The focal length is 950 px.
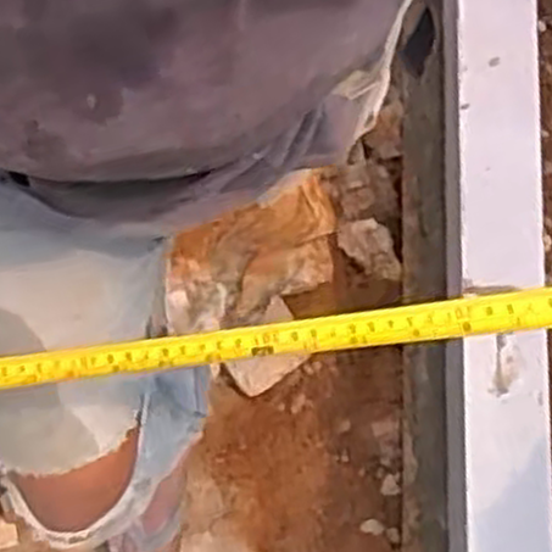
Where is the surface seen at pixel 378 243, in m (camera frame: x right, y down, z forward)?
(0.154, -0.050, 1.436)

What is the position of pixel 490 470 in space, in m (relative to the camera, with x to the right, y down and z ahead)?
(0.260, 0.236, 1.161)

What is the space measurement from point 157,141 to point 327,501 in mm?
1039

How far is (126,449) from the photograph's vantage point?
731 millimetres

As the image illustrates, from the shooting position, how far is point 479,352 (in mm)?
1182

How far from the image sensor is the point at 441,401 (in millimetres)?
1331

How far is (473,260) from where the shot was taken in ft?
3.962

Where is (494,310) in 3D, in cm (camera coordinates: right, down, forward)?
(11.1, 1.7, 48.7)

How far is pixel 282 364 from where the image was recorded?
1.272 m

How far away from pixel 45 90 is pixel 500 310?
248 mm

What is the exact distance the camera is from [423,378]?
4.449 feet

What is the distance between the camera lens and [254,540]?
123.4 centimetres

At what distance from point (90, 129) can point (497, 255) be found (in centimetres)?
86.7

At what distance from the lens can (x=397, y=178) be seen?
1.457 metres

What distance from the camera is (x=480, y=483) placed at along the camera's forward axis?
116.0 centimetres

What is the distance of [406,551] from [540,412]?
31.5cm
